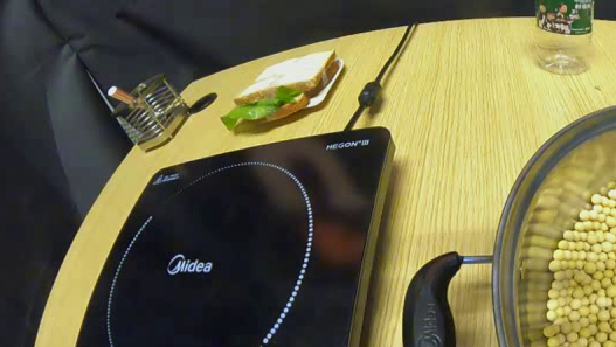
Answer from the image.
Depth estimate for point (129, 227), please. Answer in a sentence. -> I'd estimate 32.4 centimetres.
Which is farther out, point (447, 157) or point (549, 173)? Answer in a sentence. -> That's point (447, 157).
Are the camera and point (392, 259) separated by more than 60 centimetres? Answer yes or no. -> no
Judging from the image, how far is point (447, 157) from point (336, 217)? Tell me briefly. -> Close to 12.4 centimetres.
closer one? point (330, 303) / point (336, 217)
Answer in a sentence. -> It looks like point (330, 303) is nearer.
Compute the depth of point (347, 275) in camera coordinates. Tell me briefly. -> Depth: 18.6 centimetres.
